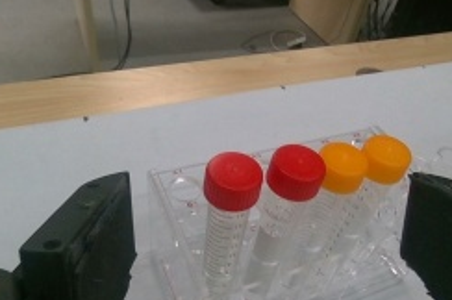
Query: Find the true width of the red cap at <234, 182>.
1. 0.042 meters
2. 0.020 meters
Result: 2
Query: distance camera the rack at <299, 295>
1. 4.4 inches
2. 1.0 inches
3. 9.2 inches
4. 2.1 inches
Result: 3
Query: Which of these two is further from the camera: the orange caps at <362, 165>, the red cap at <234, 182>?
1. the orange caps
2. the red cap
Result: 1
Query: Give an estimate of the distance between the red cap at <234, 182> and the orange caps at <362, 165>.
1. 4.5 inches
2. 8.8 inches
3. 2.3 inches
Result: 3
